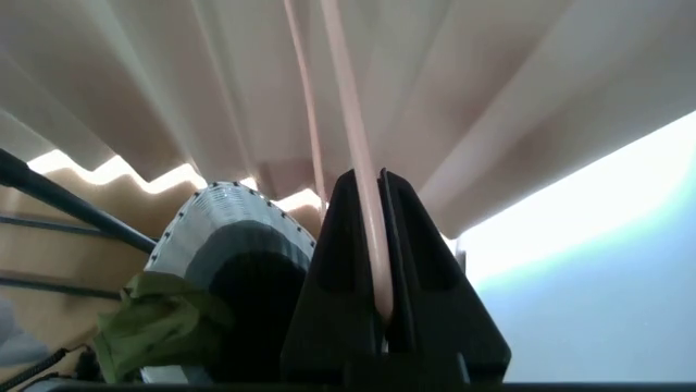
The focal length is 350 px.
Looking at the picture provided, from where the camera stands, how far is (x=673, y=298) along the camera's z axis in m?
0.466

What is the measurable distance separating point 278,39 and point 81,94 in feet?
1.483

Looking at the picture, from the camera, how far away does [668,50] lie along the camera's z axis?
1.320 ft

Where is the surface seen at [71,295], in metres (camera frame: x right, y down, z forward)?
(-0.758, 0.268, 0.946)

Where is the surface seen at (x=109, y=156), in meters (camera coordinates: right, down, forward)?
(-0.699, -0.120, 1.015)

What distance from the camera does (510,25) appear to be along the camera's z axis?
40.6 centimetres

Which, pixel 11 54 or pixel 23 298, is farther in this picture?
pixel 23 298

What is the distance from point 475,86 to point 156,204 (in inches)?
37.53

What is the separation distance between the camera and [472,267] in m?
0.984

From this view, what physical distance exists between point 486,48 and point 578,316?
0.483 meters

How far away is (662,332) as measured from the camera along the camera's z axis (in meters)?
0.470

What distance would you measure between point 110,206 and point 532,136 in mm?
1119

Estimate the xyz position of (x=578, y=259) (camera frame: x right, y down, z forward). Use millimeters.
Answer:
(415, 112, 632)

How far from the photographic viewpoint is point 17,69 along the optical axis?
571mm

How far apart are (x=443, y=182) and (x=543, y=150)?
0.806ft

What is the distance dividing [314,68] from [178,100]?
0.874ft

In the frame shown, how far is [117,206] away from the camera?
1036 mm

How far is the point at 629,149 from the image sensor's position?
0.568m

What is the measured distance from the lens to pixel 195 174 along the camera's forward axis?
1070mm

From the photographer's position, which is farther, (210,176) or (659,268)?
(210,176)

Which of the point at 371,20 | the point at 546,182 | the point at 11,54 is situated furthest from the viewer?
the point at 546,182

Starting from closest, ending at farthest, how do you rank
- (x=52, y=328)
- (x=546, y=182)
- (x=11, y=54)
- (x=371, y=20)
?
(x=371, y=20), (x=11, y=54), (x=546, y=182), (x=52, y=328)

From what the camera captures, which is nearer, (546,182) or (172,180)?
(546,182)
